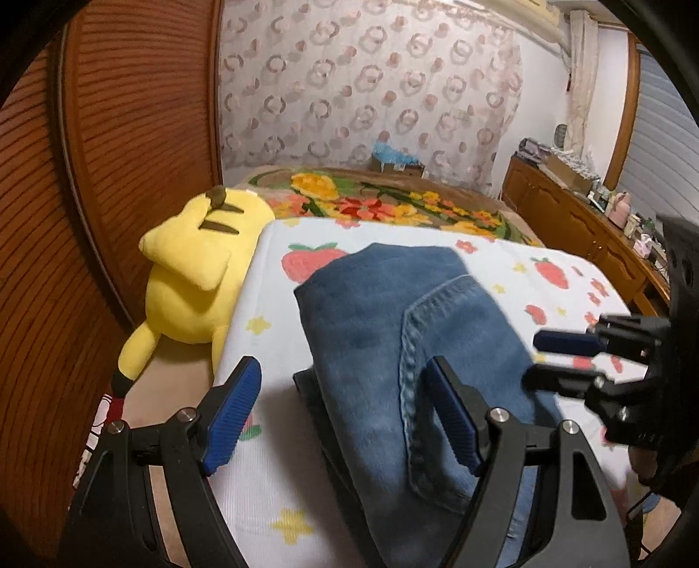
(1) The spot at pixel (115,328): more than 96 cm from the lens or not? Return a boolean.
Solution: False
